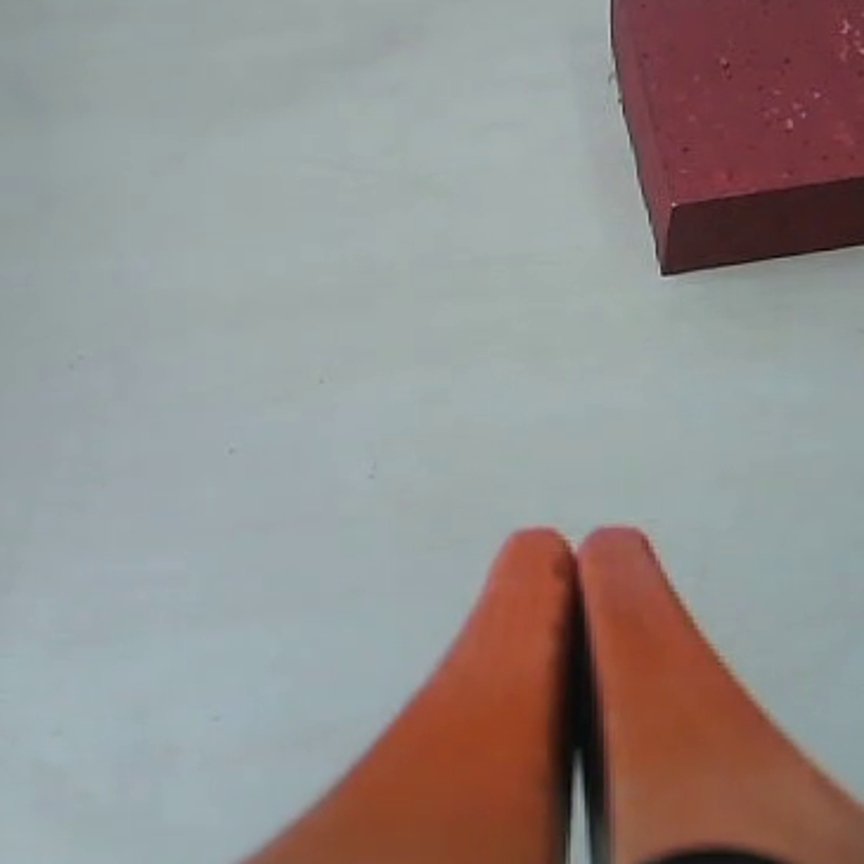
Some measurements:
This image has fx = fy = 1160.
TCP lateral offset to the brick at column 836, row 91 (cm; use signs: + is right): 9.9
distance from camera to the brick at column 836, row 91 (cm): 42.9
